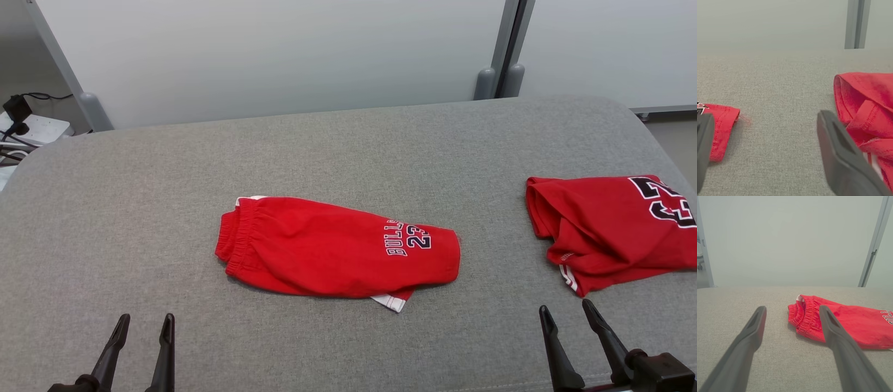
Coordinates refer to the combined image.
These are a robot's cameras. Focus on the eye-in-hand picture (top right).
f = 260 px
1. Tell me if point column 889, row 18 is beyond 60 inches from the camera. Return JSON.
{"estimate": false}
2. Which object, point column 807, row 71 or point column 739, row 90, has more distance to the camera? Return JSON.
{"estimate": "point column 807, row 71"}
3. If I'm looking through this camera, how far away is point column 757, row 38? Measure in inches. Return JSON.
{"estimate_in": 33.1}
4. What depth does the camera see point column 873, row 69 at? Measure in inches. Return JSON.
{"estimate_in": 17.8}
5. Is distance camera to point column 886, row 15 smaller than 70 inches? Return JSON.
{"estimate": true}
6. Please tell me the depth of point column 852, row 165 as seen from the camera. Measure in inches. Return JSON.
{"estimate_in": 3.2}
